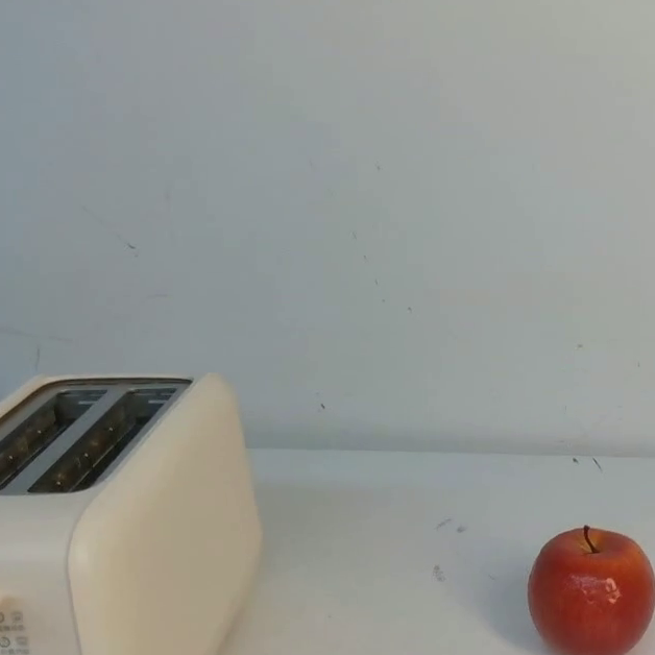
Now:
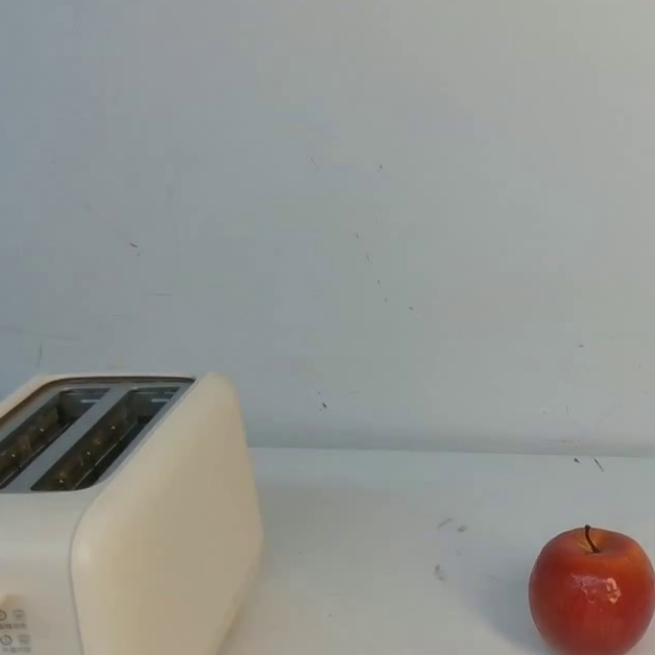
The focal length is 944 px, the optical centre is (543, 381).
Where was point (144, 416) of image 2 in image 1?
[142, 417]
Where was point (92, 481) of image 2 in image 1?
[89, 482]
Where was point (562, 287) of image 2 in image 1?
[561, 287]
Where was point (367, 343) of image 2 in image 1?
[366, 344]
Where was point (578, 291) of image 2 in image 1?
[577, 291]
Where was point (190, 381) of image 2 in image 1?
[187, 382]
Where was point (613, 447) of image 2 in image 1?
[612, 448]
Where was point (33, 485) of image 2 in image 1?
[30, 487]
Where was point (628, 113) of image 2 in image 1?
[626, 113]
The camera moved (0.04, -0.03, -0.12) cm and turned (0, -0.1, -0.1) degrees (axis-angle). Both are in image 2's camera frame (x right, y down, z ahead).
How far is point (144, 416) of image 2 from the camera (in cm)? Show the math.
In image 1: (142, 417)
Lens distortion: small
Without the rotation = (142, 417) rotated by (0, 0.1, 0.1) degrees = (144, 416)
Disparity in x = 144 - 144 = 0 px, too small to triangulate
Estimated depth ≈ 57.0 cm
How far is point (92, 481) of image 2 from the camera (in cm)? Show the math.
In image 1: (89, 482)
Lens distortion: small
Without the rotation = (89, 482) rotated by (0, 0.1, 0.1) degrees = (91, 481)
Disparity in x = 91 - 92 = -1 px, too small to triangulate
Estimated depth ≈ 49.9 cm
